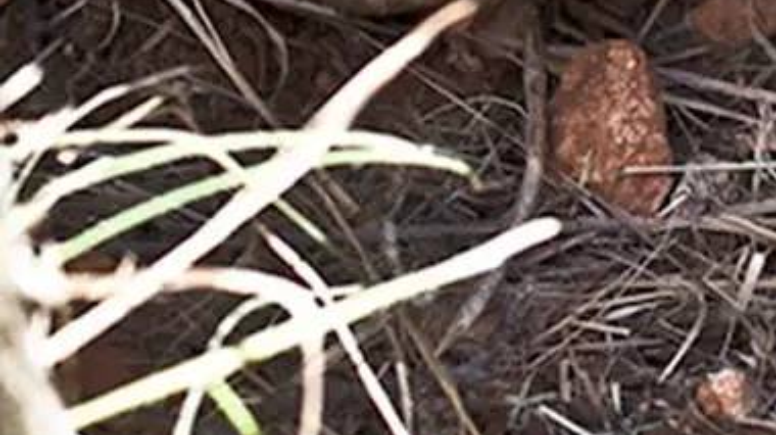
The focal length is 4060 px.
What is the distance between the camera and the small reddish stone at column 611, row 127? around 0.699m
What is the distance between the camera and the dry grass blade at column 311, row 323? around 0.596m
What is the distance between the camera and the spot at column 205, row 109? around 0.700m
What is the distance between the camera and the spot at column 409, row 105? around 0.710m
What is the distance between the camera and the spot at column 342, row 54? around 0.714m
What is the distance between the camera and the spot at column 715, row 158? around 0.704m
